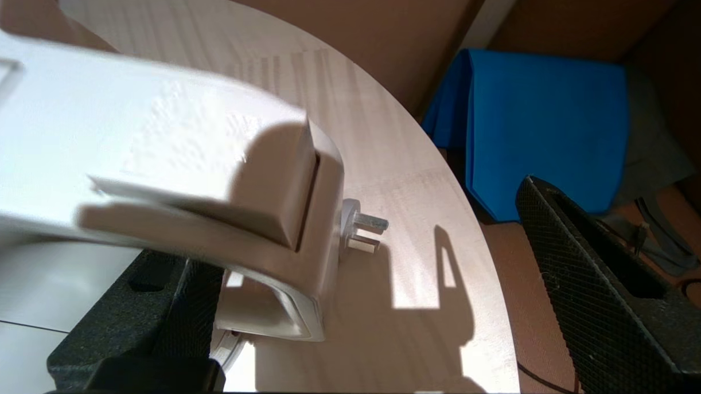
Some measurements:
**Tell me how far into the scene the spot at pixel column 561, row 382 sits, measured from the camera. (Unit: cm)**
49 centimetres.

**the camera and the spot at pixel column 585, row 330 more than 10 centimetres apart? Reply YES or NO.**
NO.

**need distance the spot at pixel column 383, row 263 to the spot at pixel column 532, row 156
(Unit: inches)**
roughly 15 inches

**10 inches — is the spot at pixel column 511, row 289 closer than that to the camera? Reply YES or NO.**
NO.

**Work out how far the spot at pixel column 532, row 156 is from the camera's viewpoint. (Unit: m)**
Its depth is about 0.52 metres.

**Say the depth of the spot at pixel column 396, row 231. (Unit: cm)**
24 centimetres, roughly.

